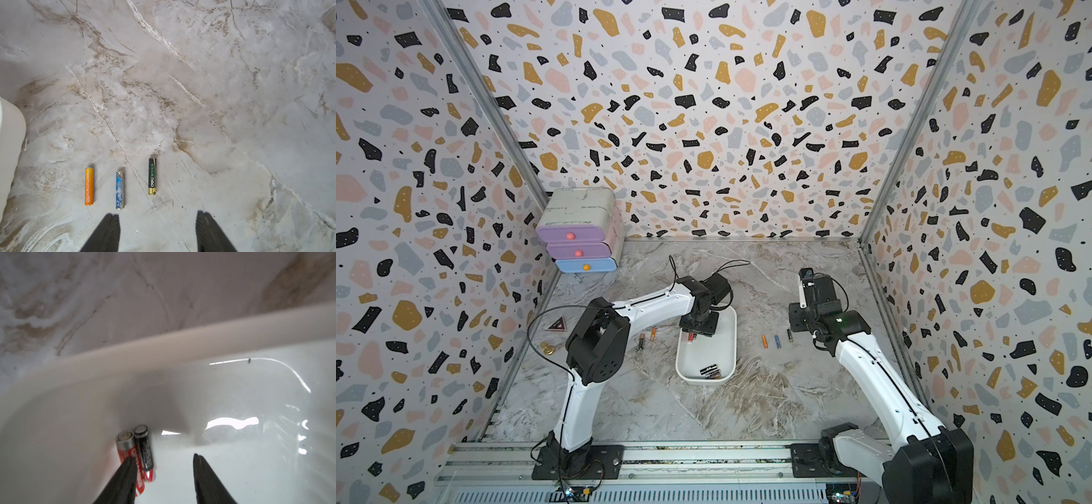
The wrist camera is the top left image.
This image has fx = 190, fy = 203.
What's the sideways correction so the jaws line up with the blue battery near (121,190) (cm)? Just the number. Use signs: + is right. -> -5.0
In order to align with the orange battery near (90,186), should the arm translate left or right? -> left
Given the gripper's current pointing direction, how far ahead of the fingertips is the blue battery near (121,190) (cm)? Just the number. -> 11.5
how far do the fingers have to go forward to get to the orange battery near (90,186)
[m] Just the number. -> 0.117
